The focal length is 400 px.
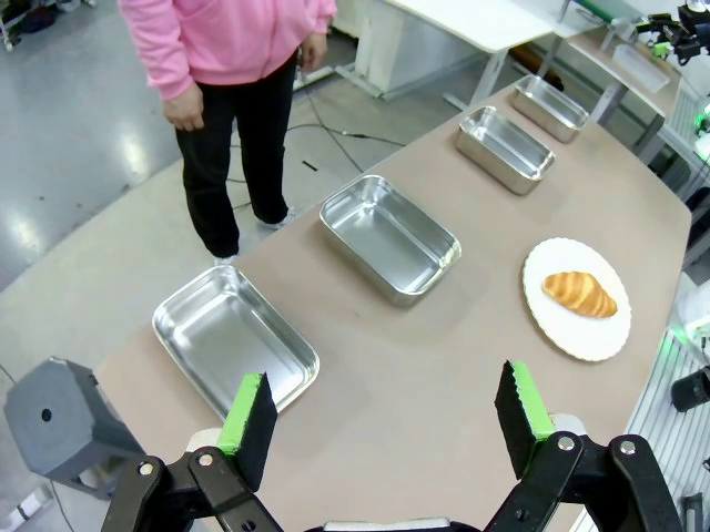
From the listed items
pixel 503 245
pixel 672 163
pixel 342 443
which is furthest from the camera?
pixel 672 163

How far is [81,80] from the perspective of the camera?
206.0cm

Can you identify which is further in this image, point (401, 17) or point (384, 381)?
point (401, 17)

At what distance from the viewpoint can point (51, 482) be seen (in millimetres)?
1028

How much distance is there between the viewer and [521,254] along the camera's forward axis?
62.6 cm

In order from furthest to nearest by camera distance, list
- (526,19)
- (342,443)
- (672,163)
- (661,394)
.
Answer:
(672,163), (526,19), (661,394), (342,443)

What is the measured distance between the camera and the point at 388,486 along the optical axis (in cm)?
42.5

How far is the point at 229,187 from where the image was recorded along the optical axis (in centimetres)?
173.7

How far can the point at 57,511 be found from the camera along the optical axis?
3.212ft

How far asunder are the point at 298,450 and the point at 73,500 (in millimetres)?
1281

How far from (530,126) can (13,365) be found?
6.507ft

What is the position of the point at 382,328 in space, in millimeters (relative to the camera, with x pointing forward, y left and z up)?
(526, -36, -75)

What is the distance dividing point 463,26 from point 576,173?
2.136 feet

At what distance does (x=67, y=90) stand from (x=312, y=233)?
2.624 m

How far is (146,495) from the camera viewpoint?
0.252ft

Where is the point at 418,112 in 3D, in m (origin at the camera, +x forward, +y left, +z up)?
(2.206, -0.371, 0.932)

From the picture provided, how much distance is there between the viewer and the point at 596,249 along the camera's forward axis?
663 mm

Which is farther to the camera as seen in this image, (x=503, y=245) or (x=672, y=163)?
(x=672, y=163)

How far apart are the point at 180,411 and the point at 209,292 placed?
154mm

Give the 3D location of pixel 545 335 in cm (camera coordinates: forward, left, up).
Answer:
(55.6, -28.6, -9.5)

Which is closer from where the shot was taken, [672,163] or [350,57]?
[672,163]

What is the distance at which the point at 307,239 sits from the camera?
57.6 centimetres

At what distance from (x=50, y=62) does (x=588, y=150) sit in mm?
3494
